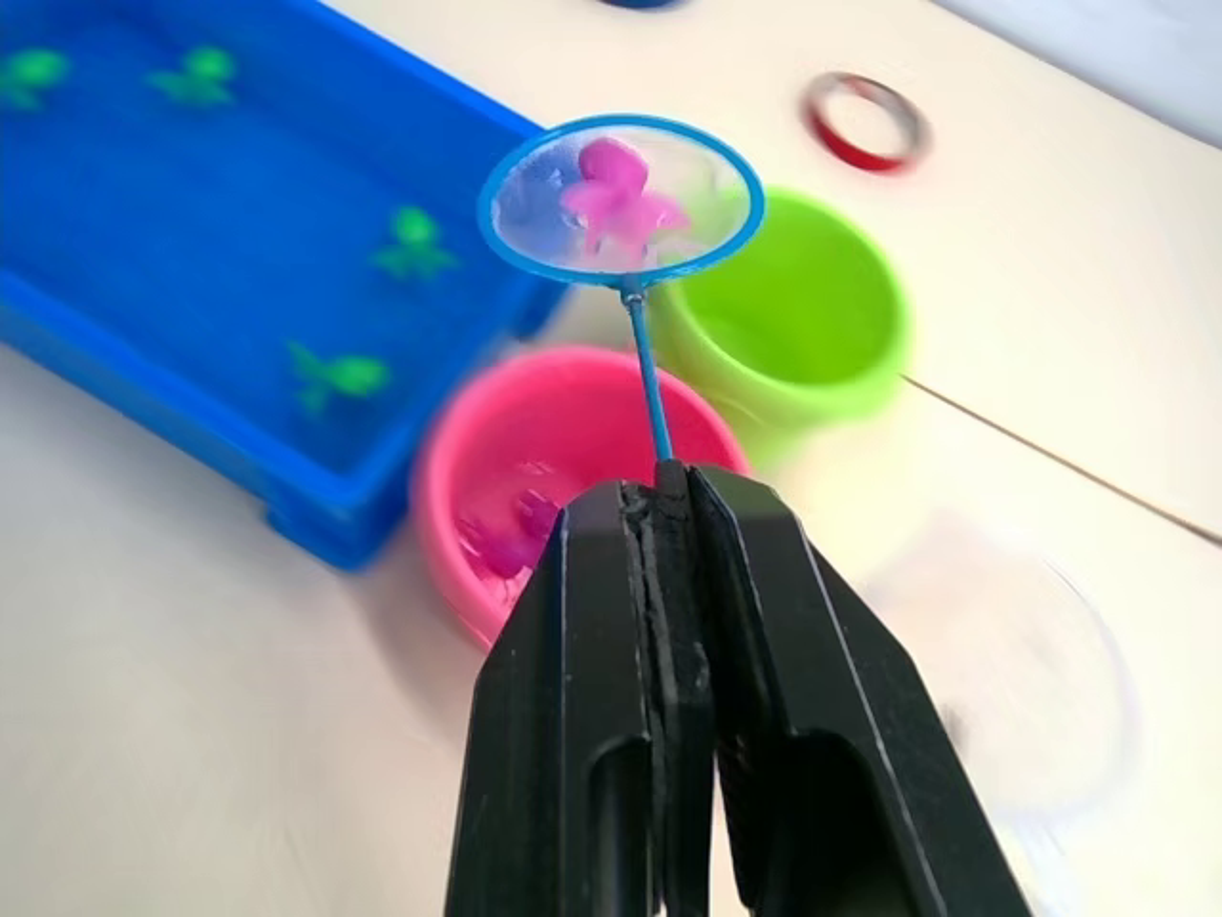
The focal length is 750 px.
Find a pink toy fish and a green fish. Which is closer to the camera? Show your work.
Pink toy fish: at (613, 201), depth ≈ 20.2 cm
Green fish: at (354, 377), depth ≈ 33.5 cm
Comparison: 20.2 < 33.5
Closer: pink toy fish
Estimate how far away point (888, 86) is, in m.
0.569
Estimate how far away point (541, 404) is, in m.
0.294
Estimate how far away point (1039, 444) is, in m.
0.440
